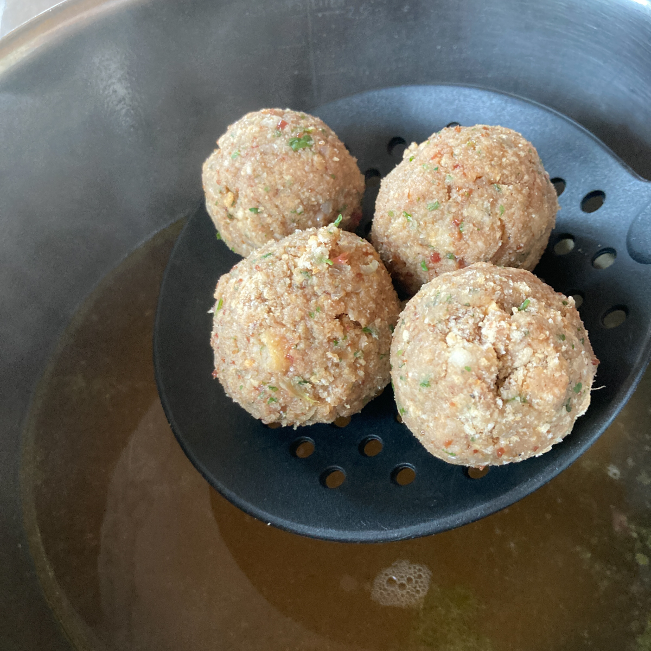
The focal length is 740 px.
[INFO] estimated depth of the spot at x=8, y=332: 254 mm
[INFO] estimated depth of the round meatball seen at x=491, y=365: 160 mm
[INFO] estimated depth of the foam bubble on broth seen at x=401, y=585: 223 mm
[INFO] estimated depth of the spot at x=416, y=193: 186 mm
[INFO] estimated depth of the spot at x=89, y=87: 254 mm
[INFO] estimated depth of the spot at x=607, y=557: 219 mm
